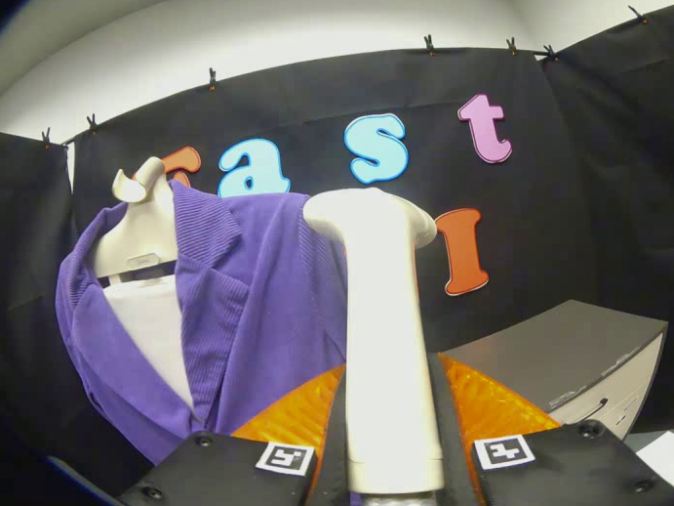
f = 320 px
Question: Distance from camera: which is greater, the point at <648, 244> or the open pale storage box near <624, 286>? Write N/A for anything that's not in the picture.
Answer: N/A

